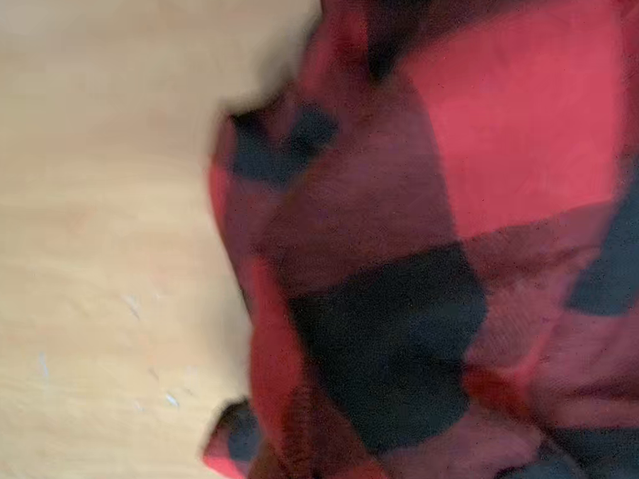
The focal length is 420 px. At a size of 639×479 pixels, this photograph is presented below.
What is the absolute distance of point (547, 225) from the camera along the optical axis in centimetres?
12.4

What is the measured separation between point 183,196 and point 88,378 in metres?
0.13

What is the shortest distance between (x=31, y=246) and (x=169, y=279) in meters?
0.11

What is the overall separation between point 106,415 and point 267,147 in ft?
0.65

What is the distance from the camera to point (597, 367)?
14.2cm

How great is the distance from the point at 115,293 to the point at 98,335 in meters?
0.03

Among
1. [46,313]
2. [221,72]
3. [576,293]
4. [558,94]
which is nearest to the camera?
[558,94]

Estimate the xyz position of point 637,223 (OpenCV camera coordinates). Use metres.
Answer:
(0.087, -0.004, 0.127)

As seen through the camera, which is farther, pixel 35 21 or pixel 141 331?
pixel 35 21

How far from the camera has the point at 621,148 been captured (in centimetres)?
11.8

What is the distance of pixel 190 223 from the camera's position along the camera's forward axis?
9.52 inches

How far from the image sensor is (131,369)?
0.25 metres

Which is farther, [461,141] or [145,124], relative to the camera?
[145,124]

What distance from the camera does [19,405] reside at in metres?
0.27

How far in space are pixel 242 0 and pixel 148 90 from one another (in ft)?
0.24

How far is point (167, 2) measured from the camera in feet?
0.82

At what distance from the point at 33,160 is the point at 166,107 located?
0.351 feet

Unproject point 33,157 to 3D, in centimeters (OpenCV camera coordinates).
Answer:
(-19.5, -5.2, 27.0)

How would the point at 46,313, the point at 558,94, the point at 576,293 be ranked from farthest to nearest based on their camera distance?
1. the point at 46,313
2. the point at 576,293
3. the point at 558,94

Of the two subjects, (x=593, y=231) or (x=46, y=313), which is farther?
(x=46, y=313)

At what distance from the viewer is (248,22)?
23.8cm

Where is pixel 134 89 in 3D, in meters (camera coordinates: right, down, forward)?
(-0.115, -0.087, 0.253)

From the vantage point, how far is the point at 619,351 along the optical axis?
13.9 cm
